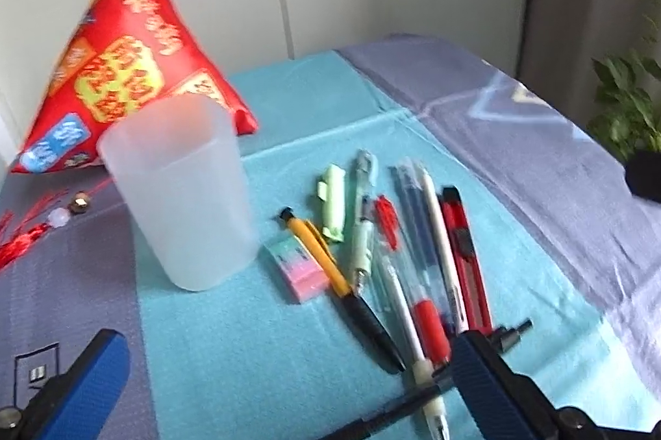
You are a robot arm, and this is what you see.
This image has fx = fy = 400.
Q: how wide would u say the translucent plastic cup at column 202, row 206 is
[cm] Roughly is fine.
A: around 6 centimetres
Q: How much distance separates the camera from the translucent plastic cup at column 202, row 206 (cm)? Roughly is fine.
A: around 20 centimetres
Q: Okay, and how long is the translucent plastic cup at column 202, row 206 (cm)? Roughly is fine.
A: around 11 centimetres
